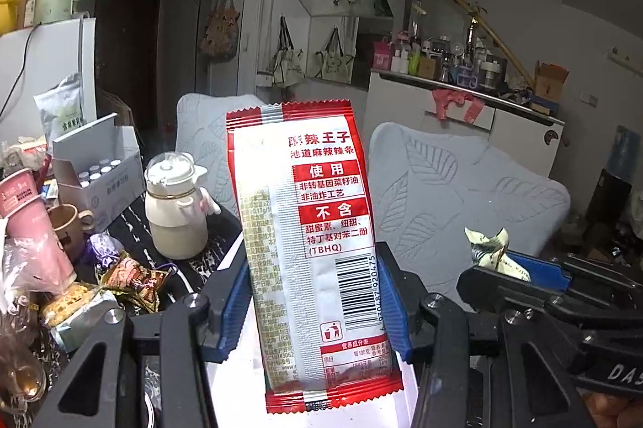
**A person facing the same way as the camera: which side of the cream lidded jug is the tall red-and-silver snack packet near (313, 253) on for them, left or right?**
right

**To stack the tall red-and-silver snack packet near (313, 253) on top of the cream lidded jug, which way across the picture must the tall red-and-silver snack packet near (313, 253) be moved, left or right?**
left

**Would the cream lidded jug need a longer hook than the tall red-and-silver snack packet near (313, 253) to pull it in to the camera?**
yes

